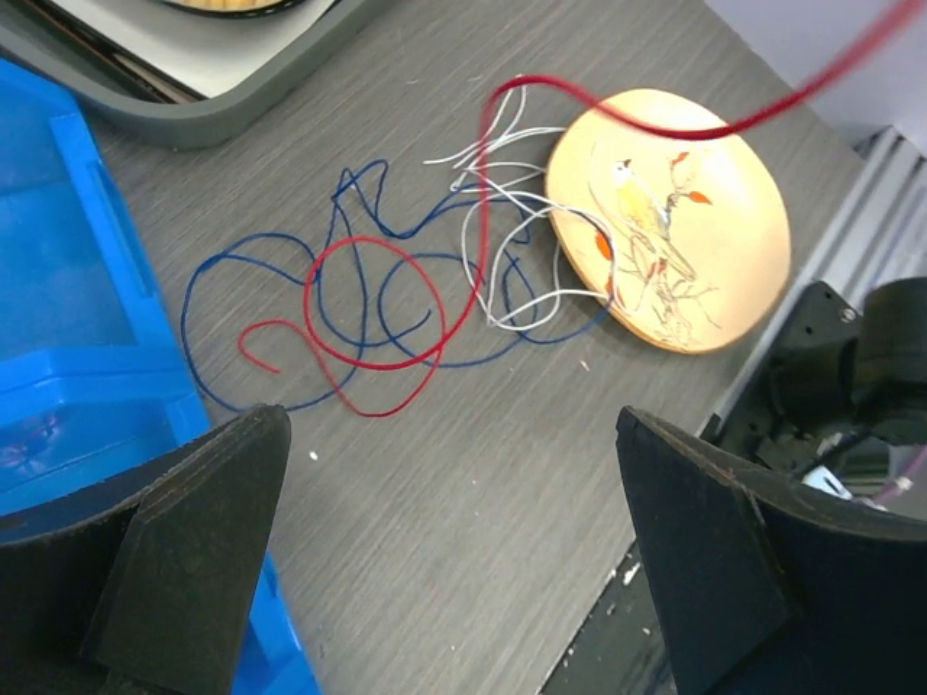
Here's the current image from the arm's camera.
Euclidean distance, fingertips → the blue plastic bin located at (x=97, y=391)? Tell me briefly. Around 15.0 cm to the blue plastic bin located at (x=97, y=391).
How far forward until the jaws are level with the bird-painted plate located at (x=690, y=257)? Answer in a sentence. It's 24.0 cm.
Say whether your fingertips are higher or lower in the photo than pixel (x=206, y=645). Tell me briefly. The fingertips are higher in the photo.
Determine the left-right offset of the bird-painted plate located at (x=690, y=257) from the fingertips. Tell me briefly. Around 17.3 cm right.
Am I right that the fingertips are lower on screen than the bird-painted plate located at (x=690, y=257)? Yes.
